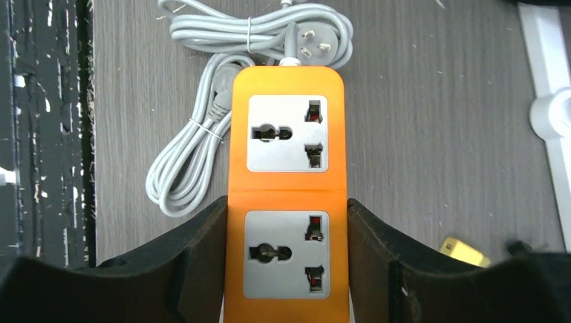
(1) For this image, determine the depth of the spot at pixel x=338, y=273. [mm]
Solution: About 124 mm from the camera.
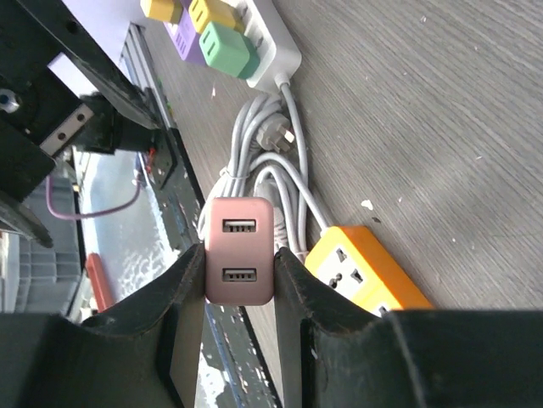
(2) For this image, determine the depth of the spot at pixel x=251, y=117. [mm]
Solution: About 331 mm from the camera.
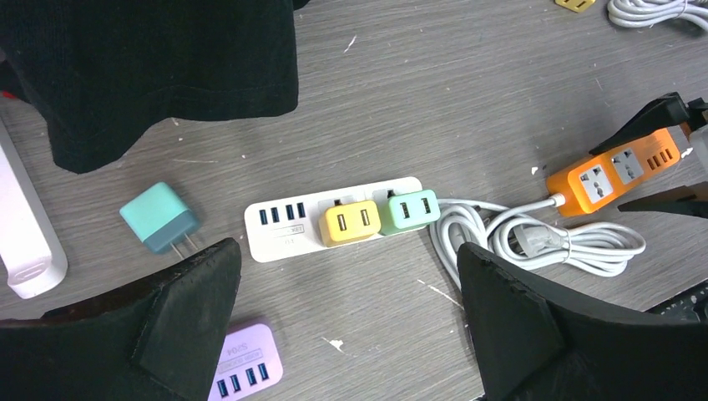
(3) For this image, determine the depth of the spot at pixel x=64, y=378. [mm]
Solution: About 60 mm from the camera.
